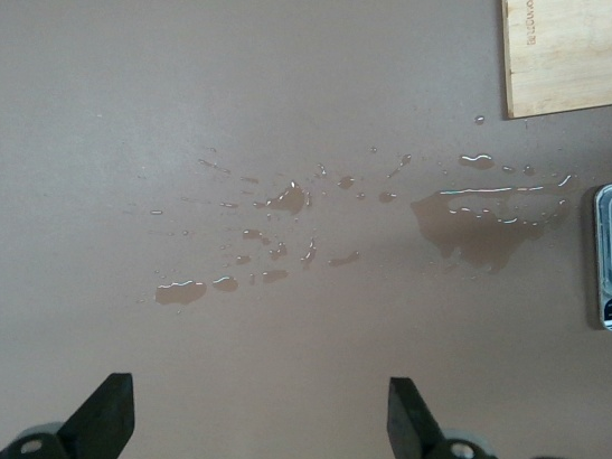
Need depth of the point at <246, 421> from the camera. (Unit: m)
Looks like 0.63 meters.

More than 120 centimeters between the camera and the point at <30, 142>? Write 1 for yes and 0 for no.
0

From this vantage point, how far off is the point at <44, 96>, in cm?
That's 55 centimeters.

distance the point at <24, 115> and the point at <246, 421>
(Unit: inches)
Looks like 21 inches.

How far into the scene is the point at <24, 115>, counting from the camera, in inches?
Roughly 22 inches.

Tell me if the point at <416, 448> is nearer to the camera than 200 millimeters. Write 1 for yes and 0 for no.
1

